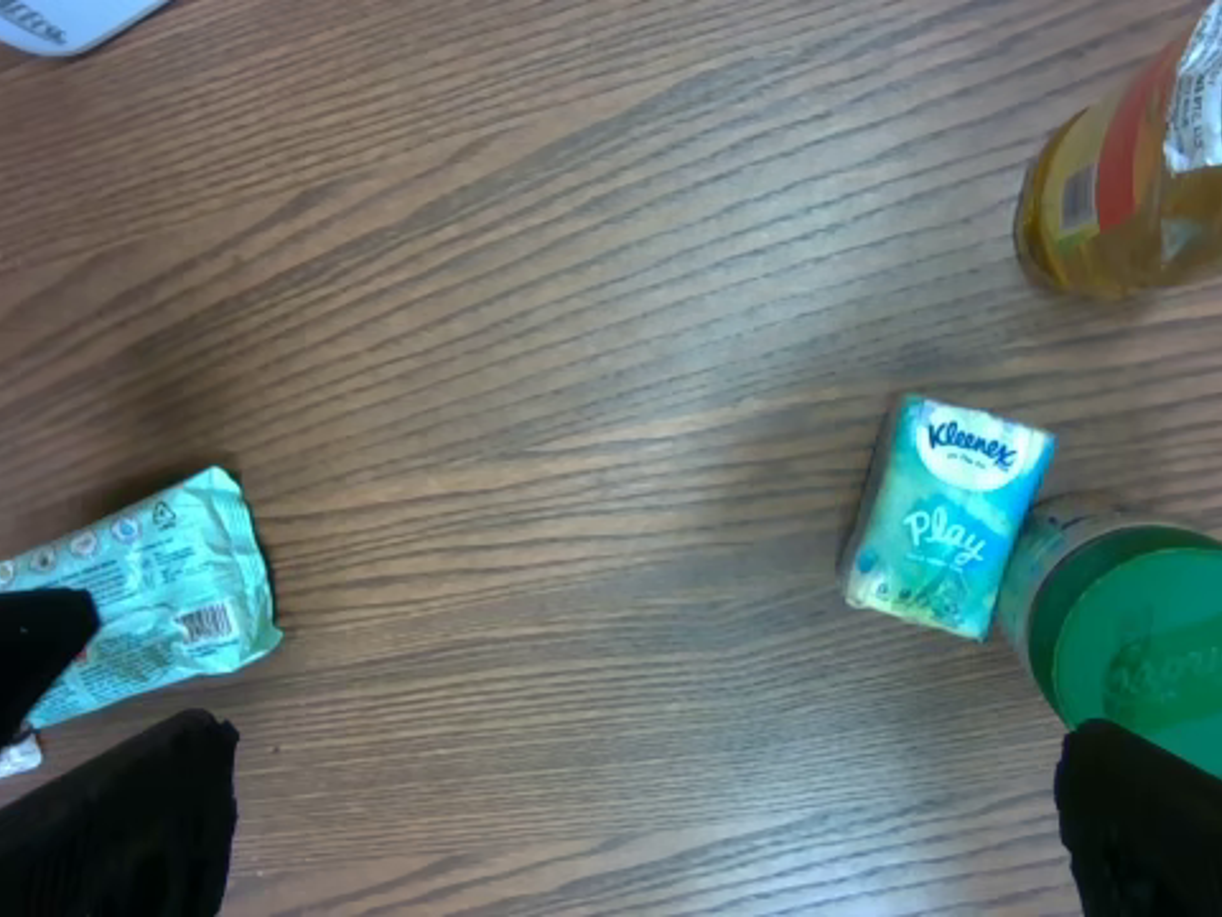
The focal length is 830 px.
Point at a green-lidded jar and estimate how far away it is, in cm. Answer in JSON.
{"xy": [1162, 635], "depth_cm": 21.4}
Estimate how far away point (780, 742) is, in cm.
31.9
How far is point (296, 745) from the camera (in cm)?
35.7
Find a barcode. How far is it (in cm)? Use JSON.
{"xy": [204, 622], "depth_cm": 33.4}
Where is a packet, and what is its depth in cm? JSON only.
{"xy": [166, 561], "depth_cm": 33.2}
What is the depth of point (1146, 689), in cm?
21.5
